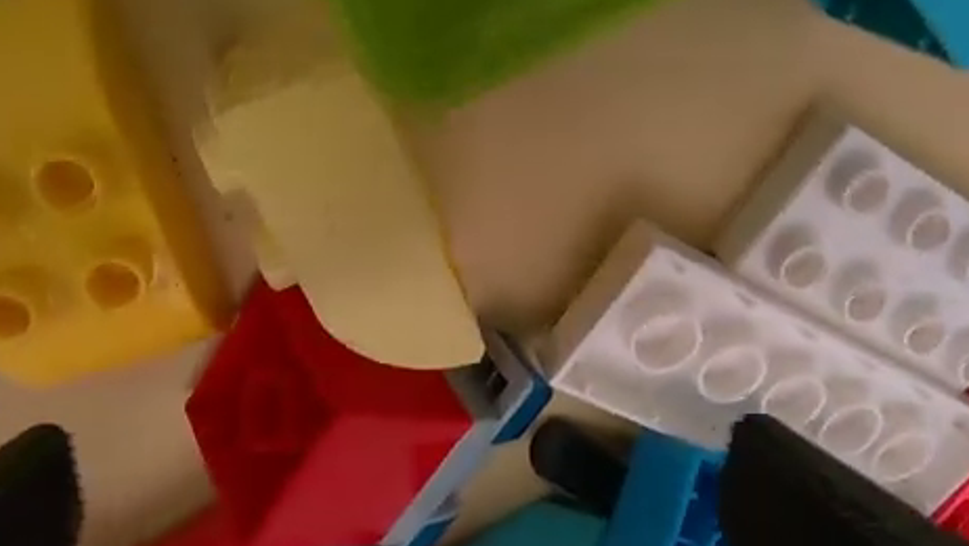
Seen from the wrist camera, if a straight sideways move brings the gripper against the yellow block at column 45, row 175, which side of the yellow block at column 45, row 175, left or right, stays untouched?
Left
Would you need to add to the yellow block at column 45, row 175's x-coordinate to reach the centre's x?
Yes
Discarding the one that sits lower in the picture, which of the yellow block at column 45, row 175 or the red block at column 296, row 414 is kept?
The yellow block
